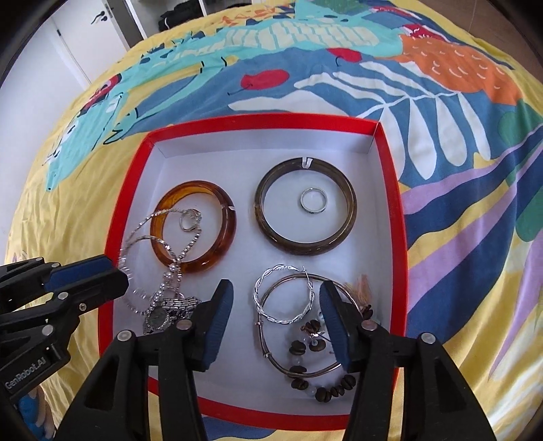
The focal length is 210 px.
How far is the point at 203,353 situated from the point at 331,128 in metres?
0.162

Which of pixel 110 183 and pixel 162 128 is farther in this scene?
pixel 110 183

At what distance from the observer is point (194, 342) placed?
6.9cm

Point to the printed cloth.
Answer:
(85, 190)

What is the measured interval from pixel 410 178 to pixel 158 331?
232 mm

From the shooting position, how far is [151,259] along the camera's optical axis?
152 mm

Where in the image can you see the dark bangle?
(305,246)

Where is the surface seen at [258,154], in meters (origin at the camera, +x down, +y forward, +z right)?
(-0.065, 0.169, -0.015)

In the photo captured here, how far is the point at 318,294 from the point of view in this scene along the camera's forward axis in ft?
0.429

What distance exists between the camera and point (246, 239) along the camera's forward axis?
0.488ft

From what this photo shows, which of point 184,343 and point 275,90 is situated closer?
point 184,343

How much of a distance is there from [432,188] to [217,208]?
0.586 ft

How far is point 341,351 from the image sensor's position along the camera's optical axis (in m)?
0.072

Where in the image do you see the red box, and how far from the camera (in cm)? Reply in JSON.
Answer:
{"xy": [390, 190], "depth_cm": 11.9}

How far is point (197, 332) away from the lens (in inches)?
2.84

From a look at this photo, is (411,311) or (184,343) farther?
(411,311)

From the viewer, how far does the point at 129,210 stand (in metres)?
0.146

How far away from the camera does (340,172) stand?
14.6 cm

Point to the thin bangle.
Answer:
[270, 357]

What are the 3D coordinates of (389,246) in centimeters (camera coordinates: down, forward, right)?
(0.9, 11.7, 7.0)

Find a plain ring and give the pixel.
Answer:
[313, 200]

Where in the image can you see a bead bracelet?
(325, 390)

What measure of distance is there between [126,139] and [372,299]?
332mm
